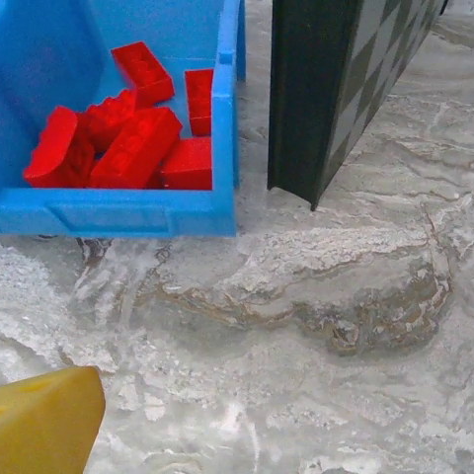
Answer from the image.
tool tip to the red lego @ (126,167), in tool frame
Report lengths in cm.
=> left 10.7, up 0.6, forward 17.9
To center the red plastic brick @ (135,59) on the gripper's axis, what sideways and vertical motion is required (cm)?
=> left 14.3, up 7.0
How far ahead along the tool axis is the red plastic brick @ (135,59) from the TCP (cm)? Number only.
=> 32.2
